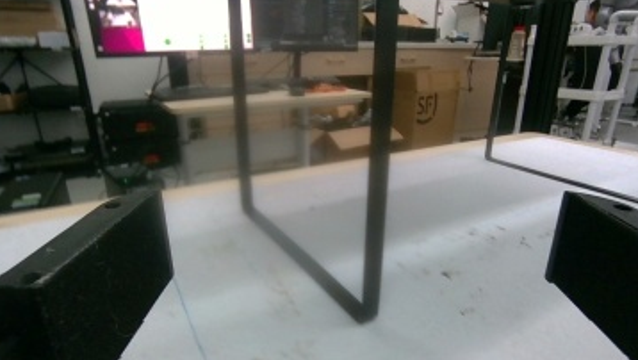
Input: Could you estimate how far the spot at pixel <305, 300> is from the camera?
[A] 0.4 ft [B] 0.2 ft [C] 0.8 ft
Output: C
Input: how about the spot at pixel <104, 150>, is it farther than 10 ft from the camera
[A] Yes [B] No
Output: B
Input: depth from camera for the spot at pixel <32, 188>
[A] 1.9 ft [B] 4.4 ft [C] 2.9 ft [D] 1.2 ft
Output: B
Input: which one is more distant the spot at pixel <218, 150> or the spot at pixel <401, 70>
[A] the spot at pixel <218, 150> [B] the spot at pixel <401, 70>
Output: B
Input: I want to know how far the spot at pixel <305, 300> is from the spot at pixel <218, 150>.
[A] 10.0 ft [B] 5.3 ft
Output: B
